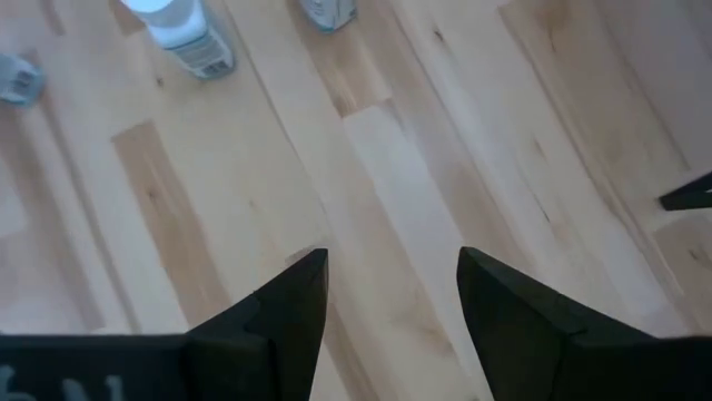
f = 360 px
State the gripper-frame displacement from the fingertips to the small bottle @ 20,76. left by 0.276 meters; up by 0.050 meters; forward by 0.201 meters
